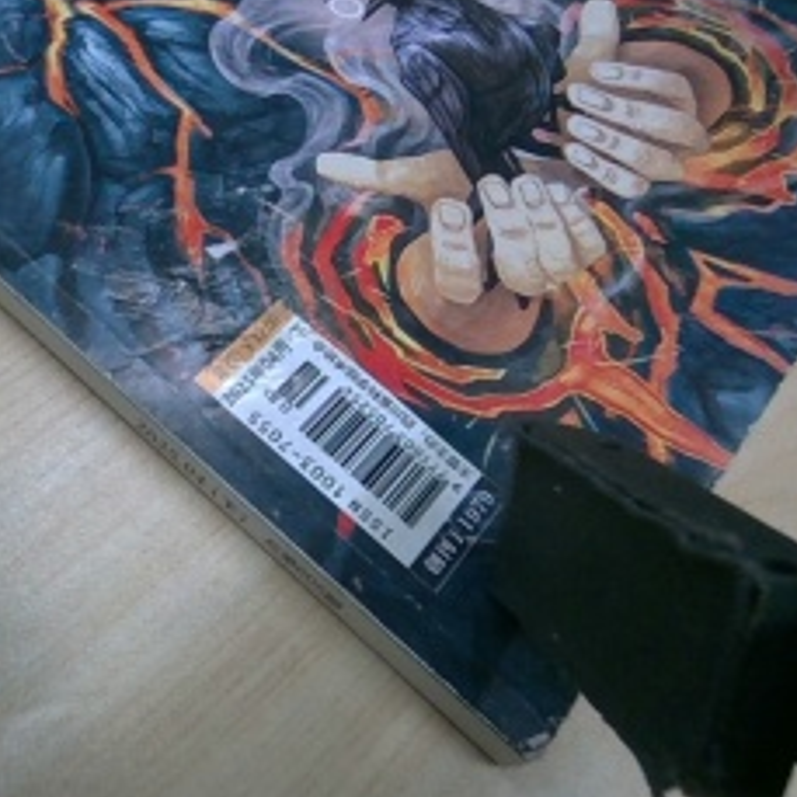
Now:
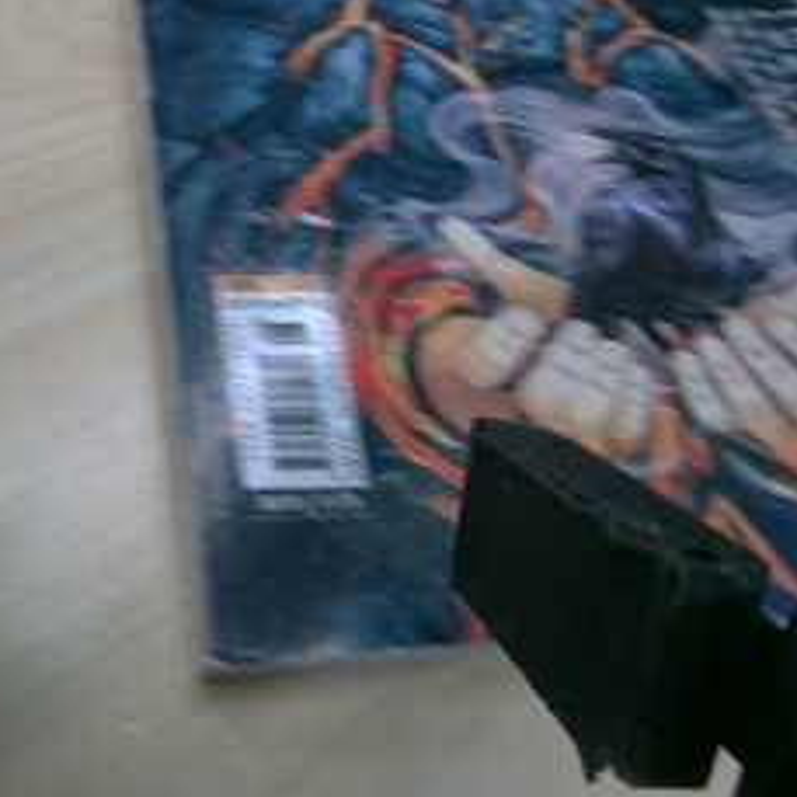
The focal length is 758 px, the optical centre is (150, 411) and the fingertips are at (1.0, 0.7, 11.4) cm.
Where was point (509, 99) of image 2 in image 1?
[255, 3]
